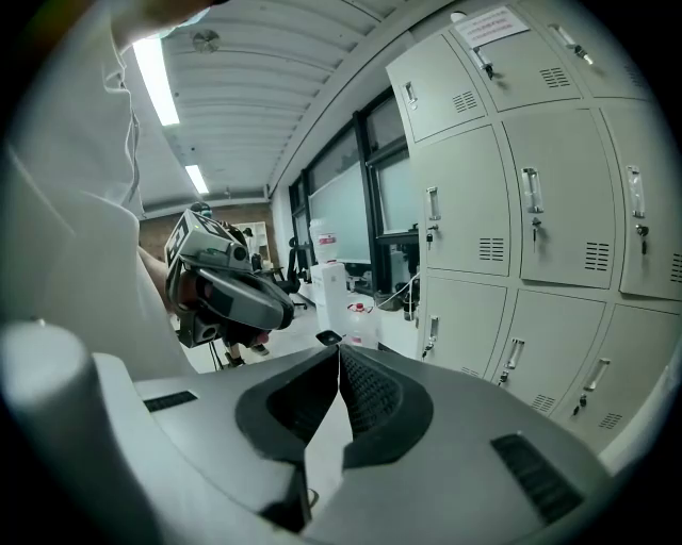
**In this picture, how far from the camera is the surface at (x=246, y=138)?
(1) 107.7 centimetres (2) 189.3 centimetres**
2

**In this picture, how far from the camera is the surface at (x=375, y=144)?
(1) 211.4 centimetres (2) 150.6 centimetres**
2

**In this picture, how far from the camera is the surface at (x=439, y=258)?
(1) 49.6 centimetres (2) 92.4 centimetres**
1

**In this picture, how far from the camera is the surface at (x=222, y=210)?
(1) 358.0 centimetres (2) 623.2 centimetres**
1

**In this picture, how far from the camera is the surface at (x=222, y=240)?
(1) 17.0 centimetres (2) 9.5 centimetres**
1

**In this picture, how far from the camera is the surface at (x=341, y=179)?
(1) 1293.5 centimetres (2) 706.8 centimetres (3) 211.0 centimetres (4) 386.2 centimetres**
3

